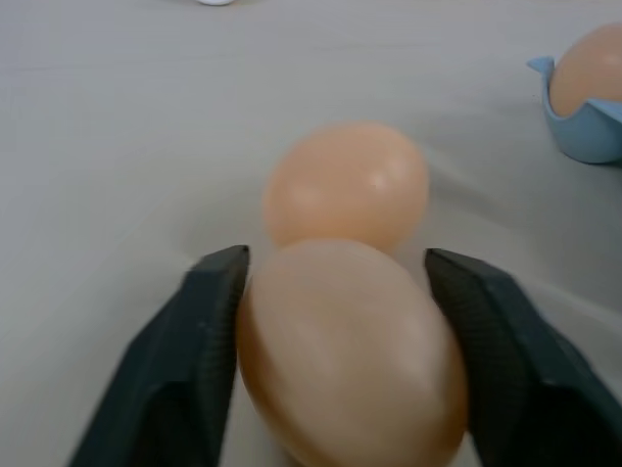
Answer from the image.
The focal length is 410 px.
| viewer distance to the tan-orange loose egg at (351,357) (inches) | 2.6 |
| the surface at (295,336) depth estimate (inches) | 2.8 |
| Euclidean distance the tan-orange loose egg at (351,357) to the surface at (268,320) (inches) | 0.7 |
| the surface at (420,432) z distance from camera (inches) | 2.5 |
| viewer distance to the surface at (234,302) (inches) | 3.1 |
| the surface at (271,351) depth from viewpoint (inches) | 2.8 |
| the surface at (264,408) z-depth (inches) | 2.9 |
